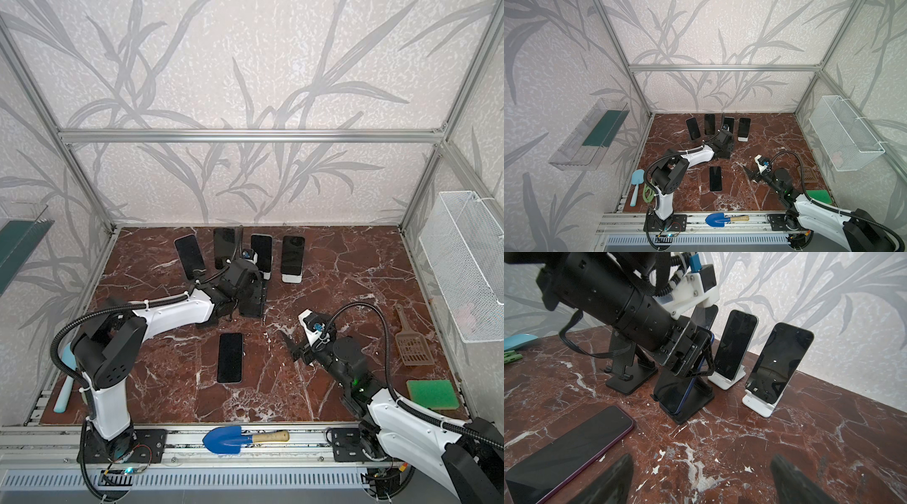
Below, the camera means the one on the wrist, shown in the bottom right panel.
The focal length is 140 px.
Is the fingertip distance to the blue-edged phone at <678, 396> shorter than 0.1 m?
no
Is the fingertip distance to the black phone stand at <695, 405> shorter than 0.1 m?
no
